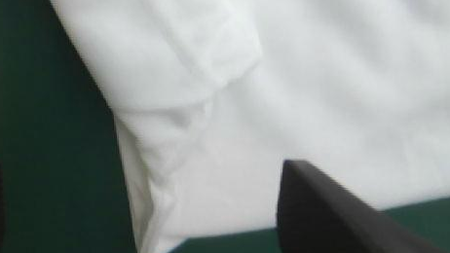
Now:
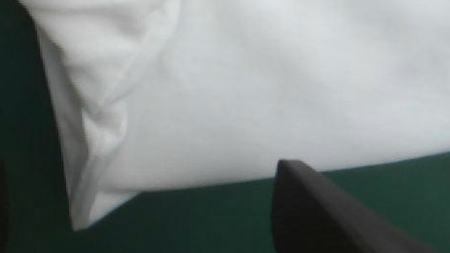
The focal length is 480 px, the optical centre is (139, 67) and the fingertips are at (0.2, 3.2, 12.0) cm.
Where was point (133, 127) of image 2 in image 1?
[182, 190]
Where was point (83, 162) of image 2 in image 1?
[149, 216]
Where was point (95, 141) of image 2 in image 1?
[158, 200]
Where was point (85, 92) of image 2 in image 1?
[151, 166]
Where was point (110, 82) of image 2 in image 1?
[168, 158]
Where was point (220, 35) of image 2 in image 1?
[241, 124]
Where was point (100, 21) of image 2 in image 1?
[162, 118]
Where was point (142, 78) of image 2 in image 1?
[188, 156]
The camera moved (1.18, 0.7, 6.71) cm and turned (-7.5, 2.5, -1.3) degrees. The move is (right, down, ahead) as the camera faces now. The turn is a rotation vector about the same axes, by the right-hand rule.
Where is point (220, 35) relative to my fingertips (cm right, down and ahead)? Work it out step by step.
Match in image 1: (241, 124)
Lens distortion: small
With the camera's turn undone = (241, 124) rotated by (7.5, -2.5, 1.3) degrees = (218, 63)
Disparity in y = 63 - 35 = 28 px
Pixels from centre = 63 - 67 = -4 px
Depth = (focal length · move down - pixels from centre · move ahead) / disparity = (480 · 0.7 - (-4) · 6.71) / 28 = (336 - (-26.84)) / 28 = 362.84 / 28 = 13.0 cm
Right of the camera = (x - centre x) · depth / focal length = (220 - 139) · 13.0 / 480 = 2.2 cm
Down from the camera = (y - centre y) · depth / focal length = (35 - 67) · 13.0 / 480 = -0.9 cm
Offset = (right, down, depth) - fingertips = (2.2, -0.9, 13.0) - (0.2, 3.2, 12.0) = (2.0, -4.1, 1.0) cm
If I closed now, would that point be between the fingertips? no
